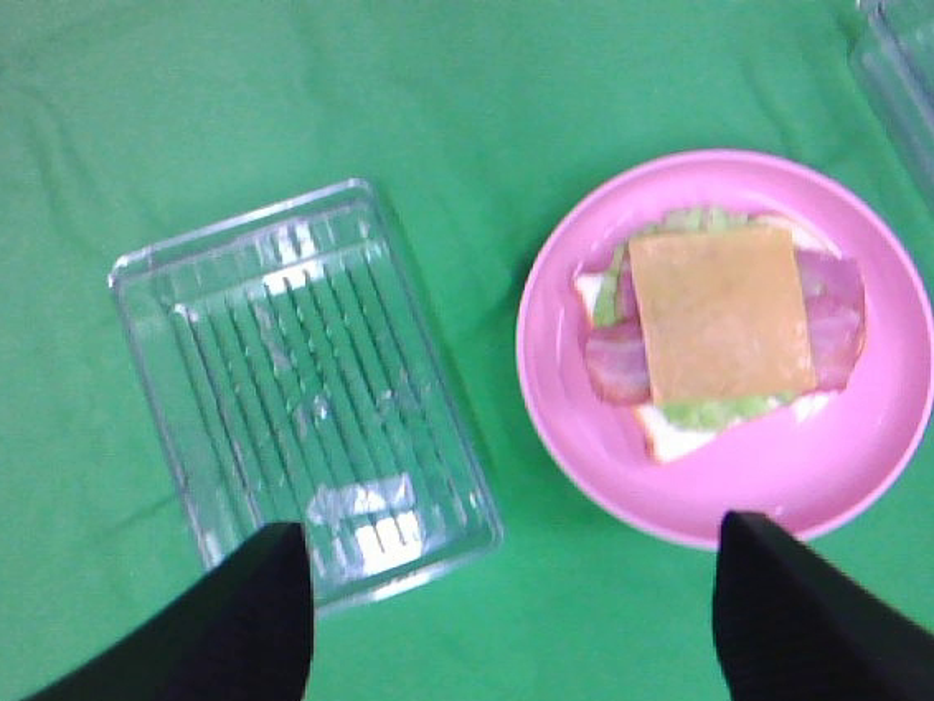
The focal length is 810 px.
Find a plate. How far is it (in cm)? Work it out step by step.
Location: (811, 470)
Edges: (519, 369), (933, 326)
Apparent size = sqrt((933 - 519)**2 + (369 - 326)**2) = 416 px
Actual size ~ 20.8 cm
Distance from the camera = focal length * actual size / apparent size = 810 * 20.8 / 416 = 40.5 cm
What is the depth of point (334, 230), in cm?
44.4
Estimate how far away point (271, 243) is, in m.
0.442
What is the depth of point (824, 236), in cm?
43.0
